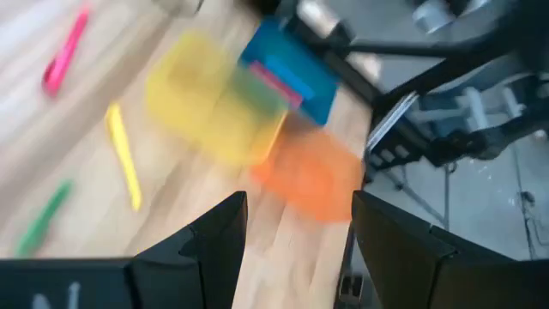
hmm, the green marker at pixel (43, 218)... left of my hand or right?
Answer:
Left
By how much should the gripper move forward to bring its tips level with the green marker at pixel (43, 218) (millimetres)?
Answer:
Around 154 millimetres
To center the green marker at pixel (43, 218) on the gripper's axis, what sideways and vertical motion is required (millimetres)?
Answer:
259 millimetres to the left, 105 millimetres down
